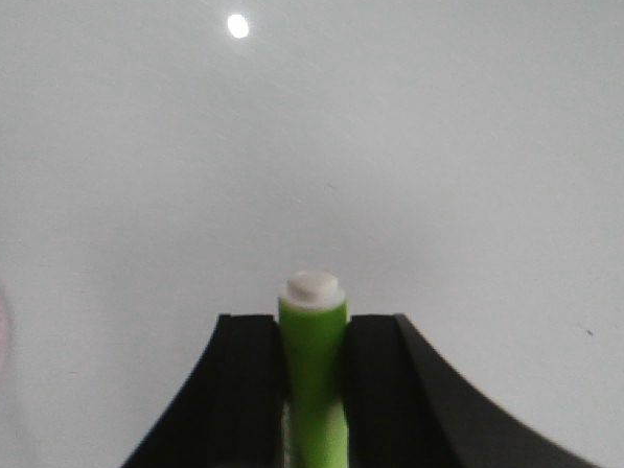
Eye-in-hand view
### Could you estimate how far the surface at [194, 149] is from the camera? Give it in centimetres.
24.3 cm.

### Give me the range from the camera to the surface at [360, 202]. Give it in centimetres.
23.9 cm.

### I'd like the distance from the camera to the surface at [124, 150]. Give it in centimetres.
24.3 cm.

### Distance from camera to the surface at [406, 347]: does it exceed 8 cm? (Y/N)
Y.

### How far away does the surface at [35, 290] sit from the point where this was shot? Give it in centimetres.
23.6 cm.

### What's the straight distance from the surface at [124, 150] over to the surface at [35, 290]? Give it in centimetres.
7.6 cm.

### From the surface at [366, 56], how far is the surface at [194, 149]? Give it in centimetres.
9.4 cm.

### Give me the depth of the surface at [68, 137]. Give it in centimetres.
24.4 cm.

